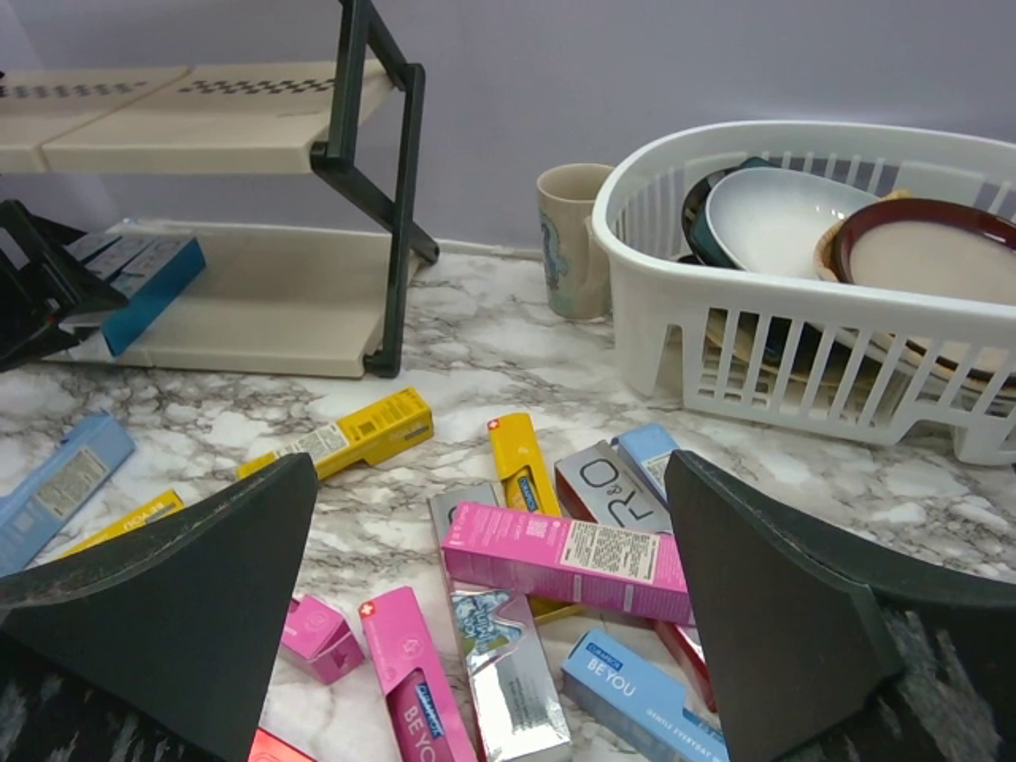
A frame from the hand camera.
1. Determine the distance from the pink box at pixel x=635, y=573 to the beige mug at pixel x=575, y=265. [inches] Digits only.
13.9
